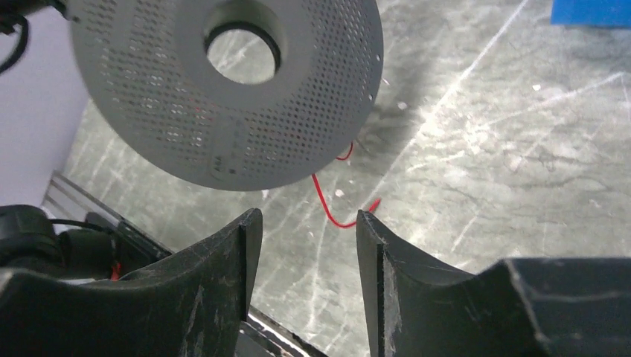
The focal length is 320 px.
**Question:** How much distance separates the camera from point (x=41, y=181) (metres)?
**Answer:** 0.616 m

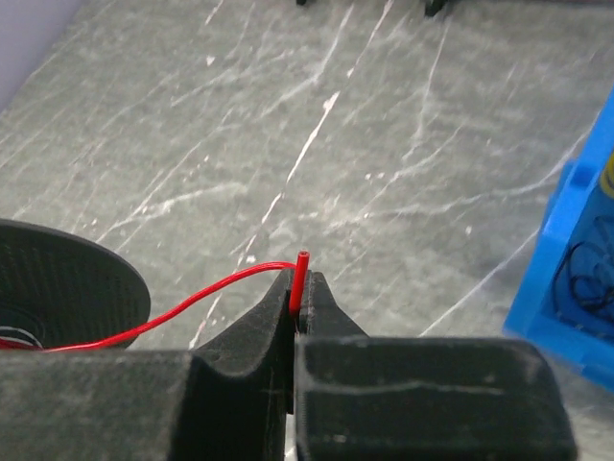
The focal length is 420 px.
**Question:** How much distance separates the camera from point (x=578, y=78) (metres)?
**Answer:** 0.310 m

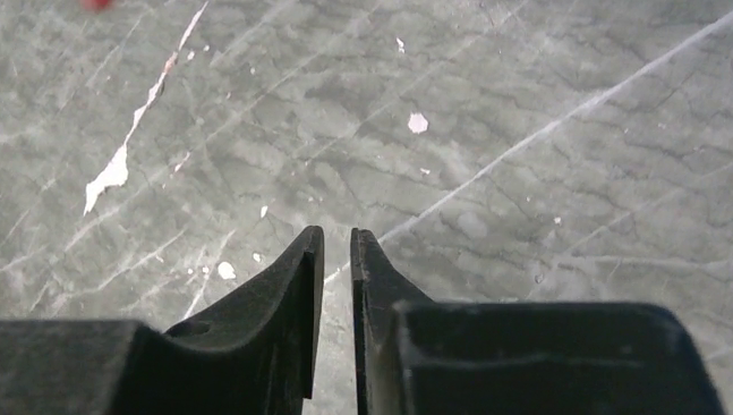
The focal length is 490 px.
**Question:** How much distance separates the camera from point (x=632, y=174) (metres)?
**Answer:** 0.143 m

